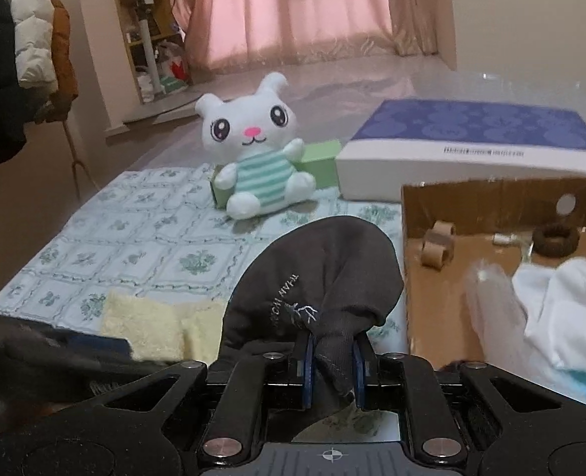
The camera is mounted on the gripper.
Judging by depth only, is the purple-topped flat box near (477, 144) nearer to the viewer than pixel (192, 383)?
no
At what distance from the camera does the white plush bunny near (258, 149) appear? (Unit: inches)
Looks like 17.5 in.
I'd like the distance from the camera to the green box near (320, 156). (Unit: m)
I'd say 0.498 m.
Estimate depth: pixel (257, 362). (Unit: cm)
8.9 cm from the camera.
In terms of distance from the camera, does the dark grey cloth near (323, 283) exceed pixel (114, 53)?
no
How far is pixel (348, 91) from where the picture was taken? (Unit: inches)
38.9 in, roughly.
